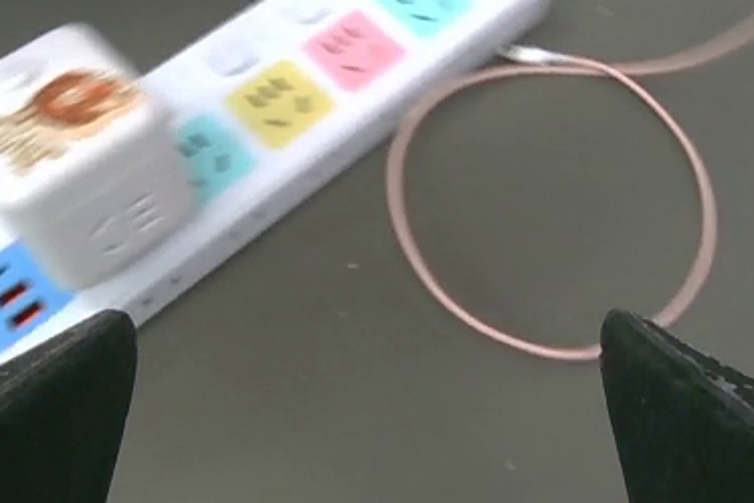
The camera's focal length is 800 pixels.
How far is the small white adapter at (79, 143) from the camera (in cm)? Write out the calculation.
Physical span ≈ 5.5 cm
Edge pixels: (1, 213), (142, 88)
Span in pixels = √((142 - 1)² + (213 - 88)²) = 188 px
Distance from the camera = focal length × physical span / span in pixels = 800 × 5.5 / 188 = 23.4 cm
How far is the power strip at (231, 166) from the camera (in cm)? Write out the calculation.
Physical span ≈ 8.2 cm
Edge pixels: (164, 62), (269, 225)
Span in pixels = √((269 - 164)² + (225 - 62)²) = 194 px
Distance from the camera = focal length × physical span / span in pixels = 800 × 8.2 / 194 = 33.8 cm
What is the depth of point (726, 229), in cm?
34.8
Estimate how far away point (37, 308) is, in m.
0.28
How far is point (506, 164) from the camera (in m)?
0.35
